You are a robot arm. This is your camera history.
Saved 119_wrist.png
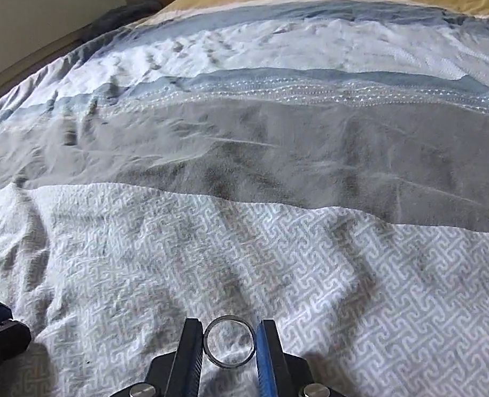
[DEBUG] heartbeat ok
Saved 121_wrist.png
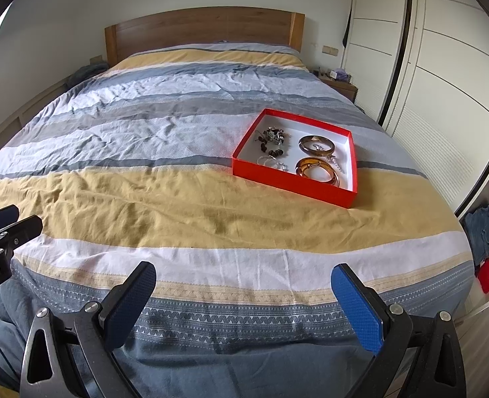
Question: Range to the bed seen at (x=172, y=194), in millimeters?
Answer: 298

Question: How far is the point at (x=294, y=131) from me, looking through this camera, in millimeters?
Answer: 446

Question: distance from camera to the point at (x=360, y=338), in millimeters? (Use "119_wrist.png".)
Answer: 115

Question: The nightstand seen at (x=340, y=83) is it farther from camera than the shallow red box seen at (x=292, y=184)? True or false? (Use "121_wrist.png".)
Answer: true

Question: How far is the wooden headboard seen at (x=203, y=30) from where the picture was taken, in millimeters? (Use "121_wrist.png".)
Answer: 1325

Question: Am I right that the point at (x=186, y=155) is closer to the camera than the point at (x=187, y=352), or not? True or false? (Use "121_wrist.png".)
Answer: false

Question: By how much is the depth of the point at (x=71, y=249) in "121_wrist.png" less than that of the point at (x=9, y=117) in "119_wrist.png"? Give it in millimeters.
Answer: 391

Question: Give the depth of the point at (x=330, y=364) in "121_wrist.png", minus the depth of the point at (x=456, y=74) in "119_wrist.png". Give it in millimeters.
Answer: -164

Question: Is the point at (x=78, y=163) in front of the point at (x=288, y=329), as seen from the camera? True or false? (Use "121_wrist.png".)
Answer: false

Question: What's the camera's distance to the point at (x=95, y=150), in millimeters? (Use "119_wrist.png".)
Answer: 297

